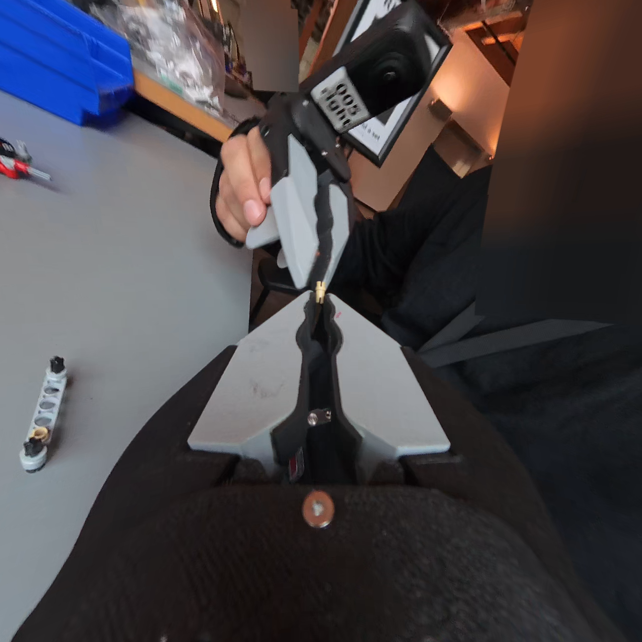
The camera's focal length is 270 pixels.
Prompt: What distance is the blue plastic bin at (62, 66) from the camera at? [centimeters] Tell me briefly.
Response: 32.2cm or so.

Prompt: The spot at (235, 420) nearer to the lens than the spot at (229, 152)? True or false?
Response: True.

Prompt: I'd like the distance from the camera to the grey tabletop at (121, 243). [centimeters] Answer in a sentence.
Response: It's roughly 24.5cm from the lens.

Prompt: Estimate depth: the spot at (424, 234). [centimeters] Tell me briefly.
Response: About 36.3cm from the camera.

Prompt: Estimate how far from the lens the spot at (10, 64) is. [centimeters] Answer in a sentence.
Response: It's 31.4cm away.

Prompt: Farther one, the spot at (100, 121) or the spot at (474, 78)? Answer in a sentence.
Response: The spot at (474, 78) is further.

Prompt: How far is the spot at (229, 152) to the blue plastic bin at (62, 66)? [centimeters] Tell me briefly.
Response: Best guess: 33.8cm.

